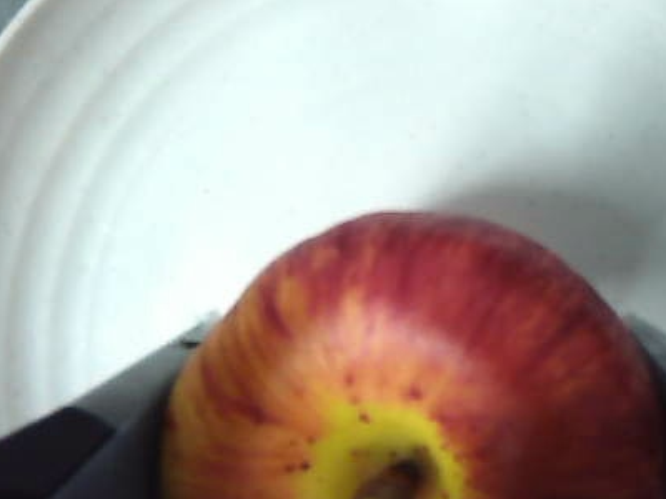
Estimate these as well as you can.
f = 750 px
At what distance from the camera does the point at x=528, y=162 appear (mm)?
about 149 millimetres
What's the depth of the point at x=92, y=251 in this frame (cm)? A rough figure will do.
about 16 centimetres
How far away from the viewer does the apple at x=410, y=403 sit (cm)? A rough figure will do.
about 9 centimetres
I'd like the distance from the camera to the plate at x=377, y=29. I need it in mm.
about 149 millimetres
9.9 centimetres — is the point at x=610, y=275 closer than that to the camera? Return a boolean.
false
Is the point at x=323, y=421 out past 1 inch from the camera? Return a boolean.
true
